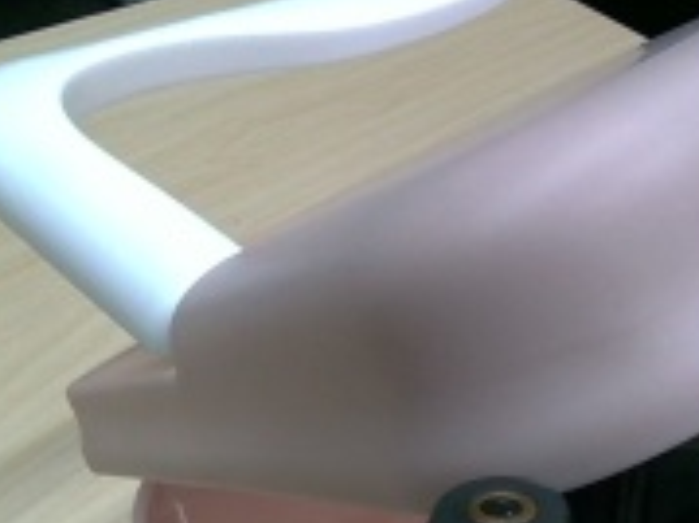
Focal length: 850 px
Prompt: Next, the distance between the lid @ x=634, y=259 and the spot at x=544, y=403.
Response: 1.6 centimetres

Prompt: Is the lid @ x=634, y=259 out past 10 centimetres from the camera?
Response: No

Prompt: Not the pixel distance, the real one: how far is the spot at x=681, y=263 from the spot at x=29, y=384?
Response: 34.0 centimetres

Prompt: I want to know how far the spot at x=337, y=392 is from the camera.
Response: 9.3 centimetres

